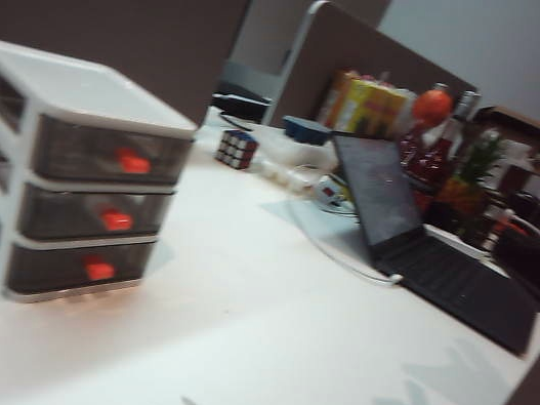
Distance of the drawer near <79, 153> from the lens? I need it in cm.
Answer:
around 33.5 cm
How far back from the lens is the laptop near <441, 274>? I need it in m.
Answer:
around 0.739 m
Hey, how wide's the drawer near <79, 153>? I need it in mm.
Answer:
around 39 mm
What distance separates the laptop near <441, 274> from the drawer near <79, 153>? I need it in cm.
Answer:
around 61.4 cm
